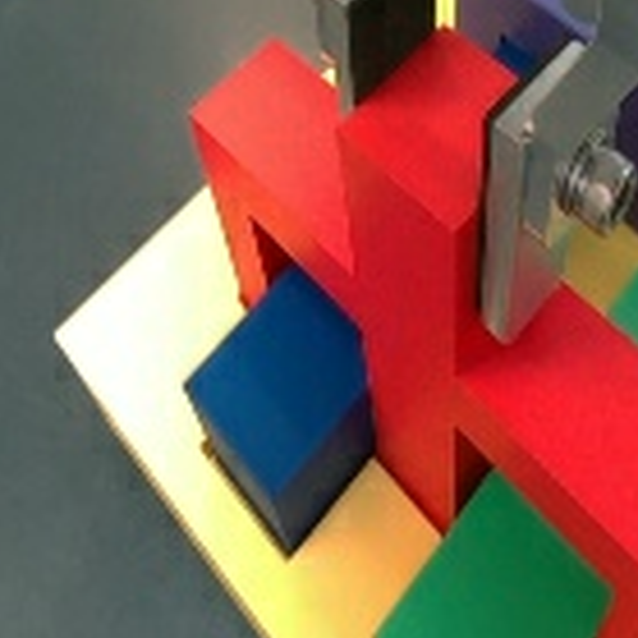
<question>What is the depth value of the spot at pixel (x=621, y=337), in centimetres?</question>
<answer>Maybe 15.2 centimetres.</answer>
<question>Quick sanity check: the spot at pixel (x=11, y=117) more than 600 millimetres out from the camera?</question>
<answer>No</answer>
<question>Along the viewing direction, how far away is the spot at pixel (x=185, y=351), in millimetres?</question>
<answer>Looks like 231 millimetres.</answer>
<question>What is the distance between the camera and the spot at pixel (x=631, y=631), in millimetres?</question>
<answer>146 millimetres.</answer>
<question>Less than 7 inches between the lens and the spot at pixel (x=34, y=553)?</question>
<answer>No</answer>
